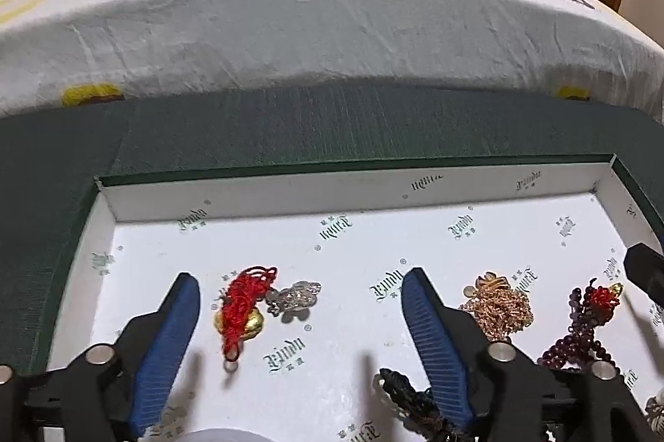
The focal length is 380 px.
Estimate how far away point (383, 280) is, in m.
0.174
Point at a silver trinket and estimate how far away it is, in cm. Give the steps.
Pixel: (294, 298)
Edges: (267, 306), (320, 290)
Size in the image = sqrt((320 - 267)^2 + (306 - 290)^2) = 55 px
True size ≈ 2.6 cm
Depth = focal length * true size / size in the image = 380 * 2.6 / 55 = 18.0 cm
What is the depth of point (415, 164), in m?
0.188
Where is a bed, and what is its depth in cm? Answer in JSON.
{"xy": [297, 19], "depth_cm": 32.7}
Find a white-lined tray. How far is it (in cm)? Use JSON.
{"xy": [358, 191], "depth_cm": 19.4}
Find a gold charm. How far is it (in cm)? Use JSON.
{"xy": [242, 313], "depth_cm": 14.7}
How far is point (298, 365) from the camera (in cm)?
14.5
